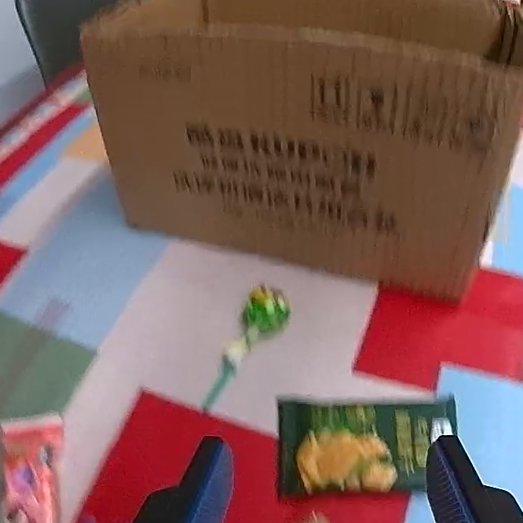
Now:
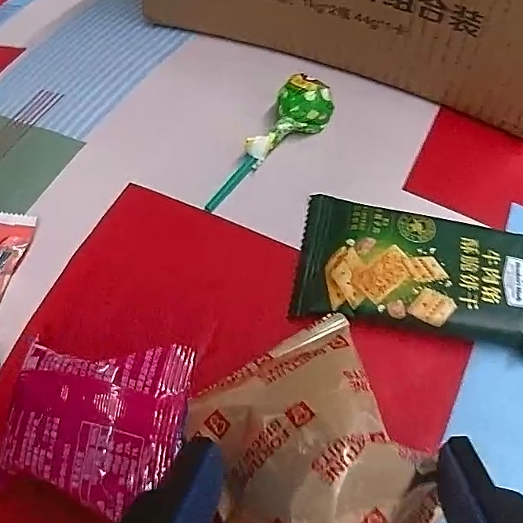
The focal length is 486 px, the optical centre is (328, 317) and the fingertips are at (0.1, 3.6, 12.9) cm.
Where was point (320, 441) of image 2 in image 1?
out of view
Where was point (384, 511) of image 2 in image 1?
out of view
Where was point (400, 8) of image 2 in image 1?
[332, 217]
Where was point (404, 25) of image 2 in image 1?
[338, 231]
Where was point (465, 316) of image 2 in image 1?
[405, 480]
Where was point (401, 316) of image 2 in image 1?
[357, 489]
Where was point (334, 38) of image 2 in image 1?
[284, 242]
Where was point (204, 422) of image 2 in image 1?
out of view
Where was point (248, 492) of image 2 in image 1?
out of view
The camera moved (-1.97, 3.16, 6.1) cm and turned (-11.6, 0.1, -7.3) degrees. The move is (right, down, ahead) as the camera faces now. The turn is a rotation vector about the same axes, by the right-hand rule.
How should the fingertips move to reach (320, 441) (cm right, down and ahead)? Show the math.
In image 1: out of view, so can't triangulate
Depth ≈ 11.2 cm
Right of the camera = (x − centre x) × depth / focal length = (320 − 328) × 11.2 / 486 = -0.2 cm
Down from the camera = (y − centre y) × depth / focal length = (441 − 317) × 11.2 / 486 = 2.9 cm
Offset = (right, down, depth) − fingertips = (-0.2, 2.9, 11.2) − (0.1, 3.6, 12.9) = (-0.3, -0.7, -1.7) cm
If I closed now, would that point be between the fingertips? maybe
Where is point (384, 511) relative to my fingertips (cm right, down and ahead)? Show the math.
In image 1: out of view, so can't triangulate
Depth ≈ 10.9 cm
Right of the camera ≈ 1.3 cm
Down from the camera ≈ 4.6 cm
Offset = (right, down, depth) − fingertips = (1.3, 4.6, 10.9) − (0.1, 3.6, 12.9) = (1.2, 1.0, -2.0) cm
If I closed now, would that point be between the fingertips? yes
